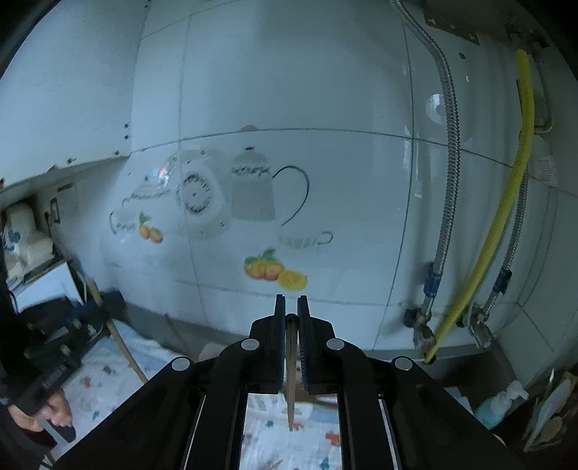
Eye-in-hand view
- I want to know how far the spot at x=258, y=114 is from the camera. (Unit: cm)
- 25.4 cm
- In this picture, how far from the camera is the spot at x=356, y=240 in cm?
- 29.5 cm
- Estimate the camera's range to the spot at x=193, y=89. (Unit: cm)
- 25.0 cm
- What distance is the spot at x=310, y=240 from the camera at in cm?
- 30.8 cm
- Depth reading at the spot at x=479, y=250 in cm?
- 25.5 cm
